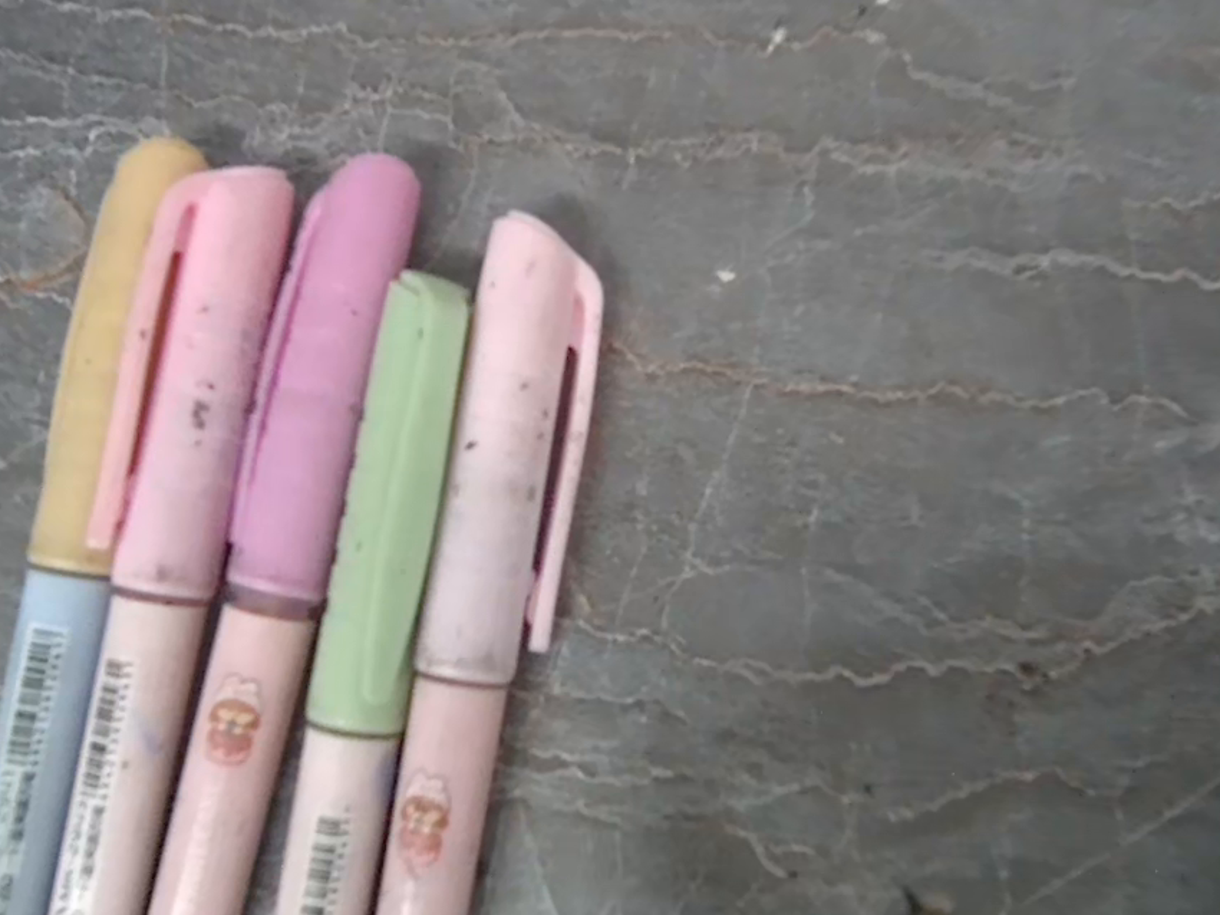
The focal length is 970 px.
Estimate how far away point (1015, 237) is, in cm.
13.5
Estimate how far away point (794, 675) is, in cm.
13.0
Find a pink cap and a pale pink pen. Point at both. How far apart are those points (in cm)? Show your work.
Pink cap: at (360, 216), depth ≈ 13.5 cm
Pale pink pen: at (217, 244), depth ≈ 13.5 cm
Gap in the image plane ≈ 2.0 cm
Depth gap = 13.5 - 13.5 = 0.0 cm
Total distance = sqrt(gap in the image plane^2 + depth gap^2) = sqrt(2.0^2 + 0.0^2) = 2.0 cm
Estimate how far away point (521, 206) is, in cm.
14.5
